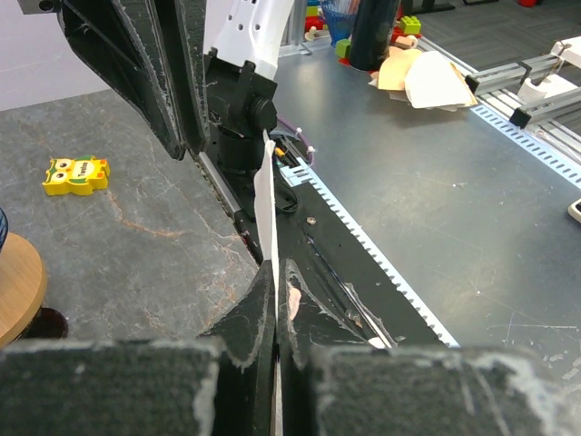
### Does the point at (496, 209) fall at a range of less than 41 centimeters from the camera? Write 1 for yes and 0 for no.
0

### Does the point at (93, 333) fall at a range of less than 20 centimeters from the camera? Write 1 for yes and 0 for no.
0

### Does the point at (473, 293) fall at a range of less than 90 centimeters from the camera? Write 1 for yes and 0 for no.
1

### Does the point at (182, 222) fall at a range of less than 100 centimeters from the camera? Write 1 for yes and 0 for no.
1

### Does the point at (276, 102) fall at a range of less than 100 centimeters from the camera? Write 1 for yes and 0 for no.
1

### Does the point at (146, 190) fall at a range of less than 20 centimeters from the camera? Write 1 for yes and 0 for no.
0

